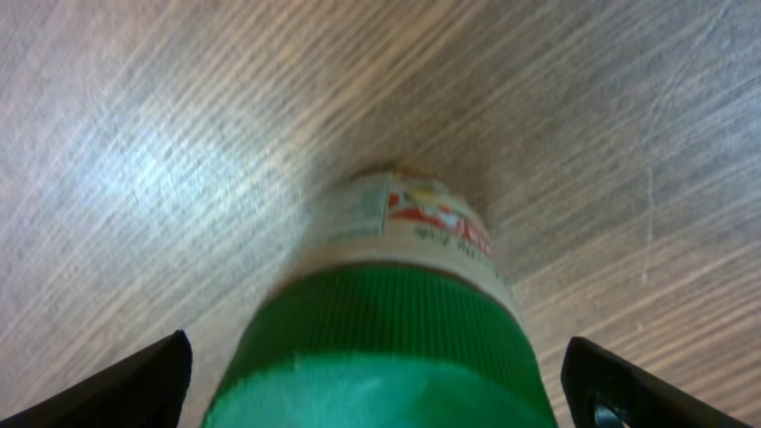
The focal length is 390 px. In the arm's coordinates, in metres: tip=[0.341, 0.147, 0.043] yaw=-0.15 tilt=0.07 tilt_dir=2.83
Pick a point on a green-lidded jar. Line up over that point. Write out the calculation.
Green-lidded jar: pixel (384, 344)
Going straight down, the gripper lands at: (387, 250)
Gap right in the image ≈ 0.003 m
Gap up in the image ≈ 0.027 m (as if seen from straight overhead; perspective puts the point's pixel below the landing spot)
Image right, in the arm's axes = (cos(yaw), sin(yaw)) = (cos(-0.15), sin(-0.15)) = (0.989, -0.149)
Image up, in the arm's axes = (-sin(yaw), cos(yaw)) = (0.149, 0.989)
Move = gap right × image right + gap up × image up = 0.003 × (0.989, -0.149) + 0.027 × (0.149, 0.989) = (0.007, 0.026) m
Goal = tip + move = (0.341, 0.147) + (0.007, 0.026) = (0.348, 0.173) m
Length of the move = √(0.007² + 0.026²) = 0.027 m
Lined up before moving (within 0.02 m)? 0.027 ≥ 0.02, so no
